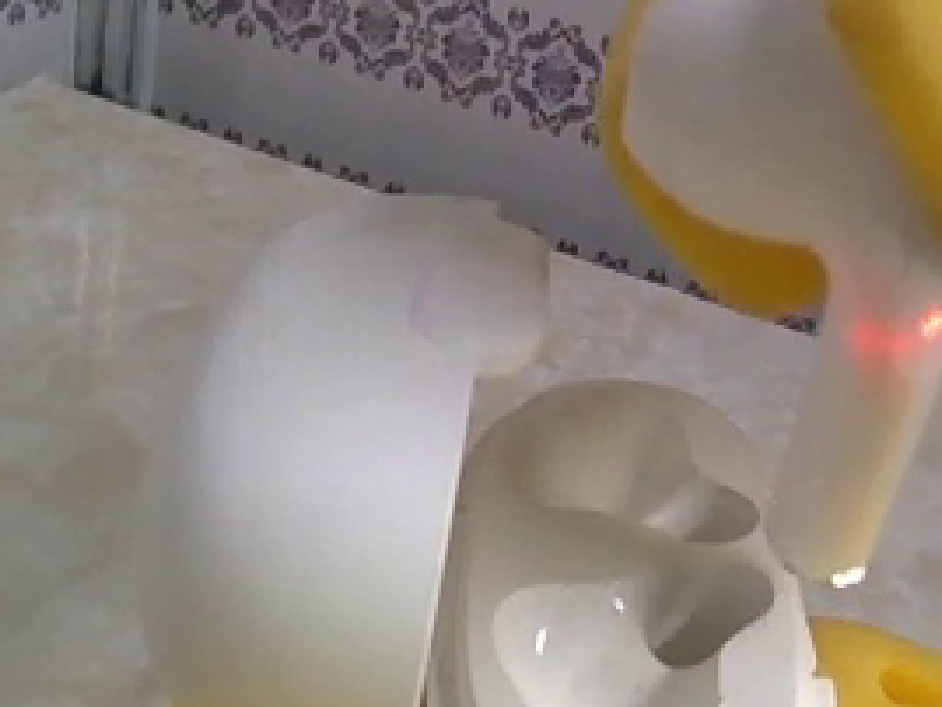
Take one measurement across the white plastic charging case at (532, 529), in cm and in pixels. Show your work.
Physical span ≈ 3.4 cm
Edges: (176, 451), (795, 587)
Apparent span = √((795 − 176)² + (587 − 451)²) = 634 px
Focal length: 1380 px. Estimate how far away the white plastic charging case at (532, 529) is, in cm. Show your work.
Depth = focal length × physical span ÷ apparent span = 1380 × 3.4 ÷ 634 = 7.4 cm
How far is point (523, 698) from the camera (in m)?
0.07
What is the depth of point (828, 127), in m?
0.06
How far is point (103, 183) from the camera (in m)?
0.74
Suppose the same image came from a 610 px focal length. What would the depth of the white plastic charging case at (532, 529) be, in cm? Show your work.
Depth = focal length × physical span ÷ apparent span = 610 × 3.4 ÷ 634 = 3.3 cm
